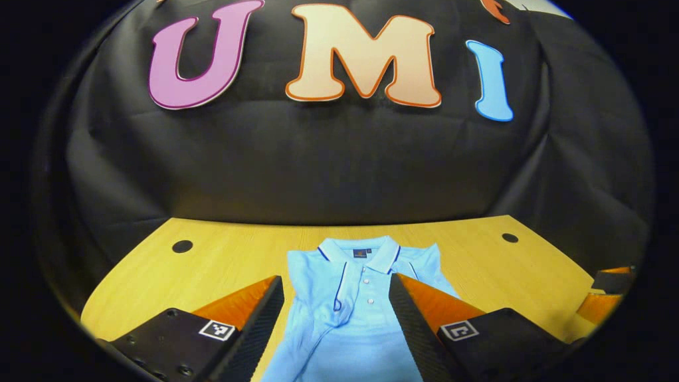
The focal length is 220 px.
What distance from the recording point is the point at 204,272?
301mm

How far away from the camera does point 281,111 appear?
37.4 cm

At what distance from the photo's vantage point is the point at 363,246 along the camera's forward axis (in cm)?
40.8

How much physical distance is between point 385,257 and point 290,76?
426 millimetres

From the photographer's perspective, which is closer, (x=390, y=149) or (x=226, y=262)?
(x=226, y=262)

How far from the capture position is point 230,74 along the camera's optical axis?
0.318 m

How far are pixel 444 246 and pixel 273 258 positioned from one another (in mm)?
354

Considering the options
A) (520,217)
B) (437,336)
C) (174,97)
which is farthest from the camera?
(520,217)

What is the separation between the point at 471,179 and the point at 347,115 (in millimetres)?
368

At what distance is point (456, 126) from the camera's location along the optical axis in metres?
0.419

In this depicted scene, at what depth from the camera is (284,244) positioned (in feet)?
1.370

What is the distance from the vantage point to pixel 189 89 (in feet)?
1.030

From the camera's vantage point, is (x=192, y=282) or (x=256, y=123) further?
(x=256, y=123)

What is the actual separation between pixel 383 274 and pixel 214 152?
0.426m

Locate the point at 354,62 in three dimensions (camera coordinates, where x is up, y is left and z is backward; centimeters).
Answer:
(28.7, -3.0, -34.8)

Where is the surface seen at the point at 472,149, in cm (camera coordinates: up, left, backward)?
(11.7, -33.2, -44.6)

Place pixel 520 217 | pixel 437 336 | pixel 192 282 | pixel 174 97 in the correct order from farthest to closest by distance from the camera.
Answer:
1. pixel 520 217
2. pixel 174 97
3. pixel 192 282
4. pixel 437 336

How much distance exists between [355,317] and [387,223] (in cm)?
30.9

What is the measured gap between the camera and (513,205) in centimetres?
54.5

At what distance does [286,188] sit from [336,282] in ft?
0.804

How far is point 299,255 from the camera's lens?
1.179 ft

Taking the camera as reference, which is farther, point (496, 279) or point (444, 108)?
point (444, 108)

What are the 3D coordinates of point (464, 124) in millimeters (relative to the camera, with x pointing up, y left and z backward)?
(178, -296, -418)
